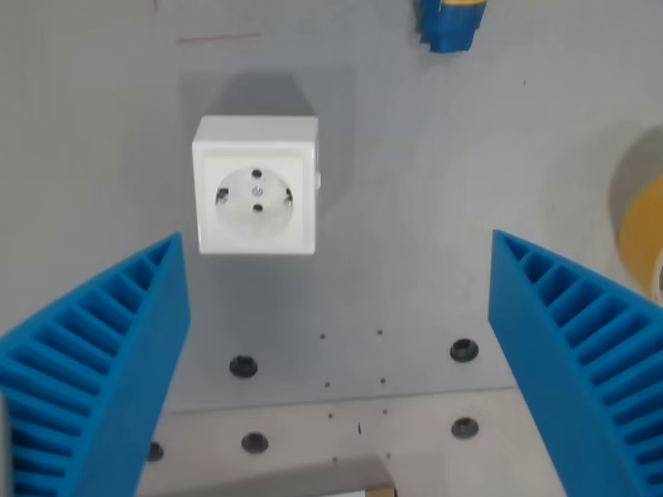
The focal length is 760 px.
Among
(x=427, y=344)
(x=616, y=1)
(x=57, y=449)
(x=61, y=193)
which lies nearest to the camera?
(x=57, y=449)

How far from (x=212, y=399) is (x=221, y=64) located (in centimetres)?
21.9

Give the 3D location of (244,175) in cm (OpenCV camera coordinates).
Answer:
(-4.5, -3.8, 39.8)

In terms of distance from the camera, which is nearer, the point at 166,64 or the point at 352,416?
the point at 166,64

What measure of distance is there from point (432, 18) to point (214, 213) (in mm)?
147

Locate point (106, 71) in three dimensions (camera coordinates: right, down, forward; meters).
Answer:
(-0.120, -0.095, 0.410)

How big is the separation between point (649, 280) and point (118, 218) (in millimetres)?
302

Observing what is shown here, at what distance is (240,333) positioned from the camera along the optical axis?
0.480 meters

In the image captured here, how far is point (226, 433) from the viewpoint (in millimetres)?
512

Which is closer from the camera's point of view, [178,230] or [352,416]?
[178,230]

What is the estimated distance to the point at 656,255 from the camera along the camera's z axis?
409 mm

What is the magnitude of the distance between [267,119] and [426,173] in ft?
0.313

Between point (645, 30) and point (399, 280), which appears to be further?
point (399, 280)

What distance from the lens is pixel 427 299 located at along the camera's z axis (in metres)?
0.470

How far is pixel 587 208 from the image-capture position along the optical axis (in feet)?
1.460

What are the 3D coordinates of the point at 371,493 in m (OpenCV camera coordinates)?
(0.028, 0.168, 0.523)

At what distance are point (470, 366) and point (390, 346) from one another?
54 mm

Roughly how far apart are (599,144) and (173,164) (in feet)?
0.785

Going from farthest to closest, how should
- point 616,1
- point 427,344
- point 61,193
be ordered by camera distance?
point 427,344
point 61,193
point 616,1

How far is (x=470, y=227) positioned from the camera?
1.477 ft

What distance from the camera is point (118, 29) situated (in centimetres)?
40.1

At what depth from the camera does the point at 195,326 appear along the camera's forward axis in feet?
1.565

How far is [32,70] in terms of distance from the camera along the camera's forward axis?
0.409m
